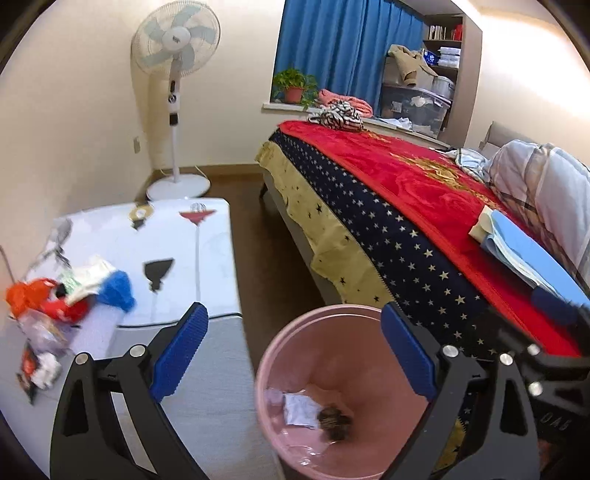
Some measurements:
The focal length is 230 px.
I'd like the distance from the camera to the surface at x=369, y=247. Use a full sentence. Looking through the camera, the surface at x=369, y=247 is about 1.2 ft away.
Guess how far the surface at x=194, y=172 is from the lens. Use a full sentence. The surface at x=194, y=172 appears at a camera distance of 4.4 ft.
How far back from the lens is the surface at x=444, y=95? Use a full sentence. Along the camera's viewing axis, the surface at x=444, y=95 is 5.4 ft out.
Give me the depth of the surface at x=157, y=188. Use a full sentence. The range from the camera to the surface at x=157, y=188 is 3.6 ft.
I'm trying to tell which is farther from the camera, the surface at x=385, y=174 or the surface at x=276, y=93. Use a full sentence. Comparing how far the surface at x=385, y=174 and the surface at x=276, y=93 are from the camera, the farther is the surface at x=276, y=93.
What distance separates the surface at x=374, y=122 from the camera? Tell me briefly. The surface at x=374, y=122 is at a depth of 5.1 ft.
